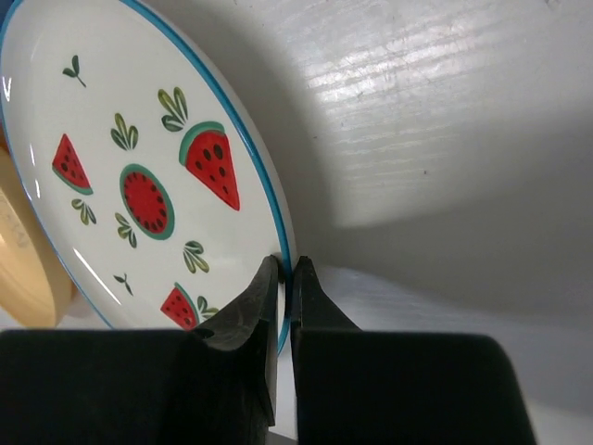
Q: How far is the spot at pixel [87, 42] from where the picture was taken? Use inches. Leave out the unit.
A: 6.3
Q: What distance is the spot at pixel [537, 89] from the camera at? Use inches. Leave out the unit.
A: 3.7
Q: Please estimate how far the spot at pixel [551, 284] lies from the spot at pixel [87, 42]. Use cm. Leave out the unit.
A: 20.5
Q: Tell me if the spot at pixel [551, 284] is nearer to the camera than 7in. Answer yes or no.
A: yes
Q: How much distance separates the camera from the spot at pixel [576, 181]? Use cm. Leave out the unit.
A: 9.8
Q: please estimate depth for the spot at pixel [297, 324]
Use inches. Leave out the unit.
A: 3.2
